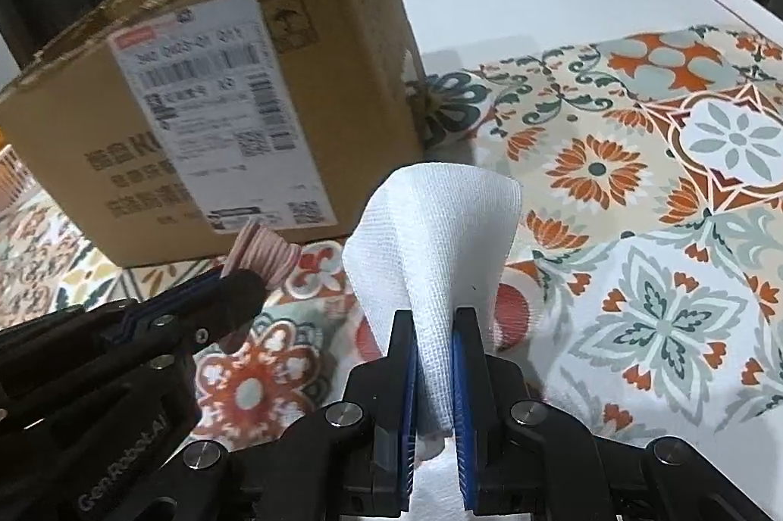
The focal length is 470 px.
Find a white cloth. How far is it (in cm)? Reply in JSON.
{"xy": [427, 251], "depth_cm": 11.9}
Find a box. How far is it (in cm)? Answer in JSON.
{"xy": [250, 79], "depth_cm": 17.1}
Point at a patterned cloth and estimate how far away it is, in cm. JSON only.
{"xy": [721, 244], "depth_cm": 18.3}
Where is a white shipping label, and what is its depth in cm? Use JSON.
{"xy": [204, 73], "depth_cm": 16.8}
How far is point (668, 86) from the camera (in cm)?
27.1
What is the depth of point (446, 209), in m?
0.126
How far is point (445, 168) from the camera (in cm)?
13.3
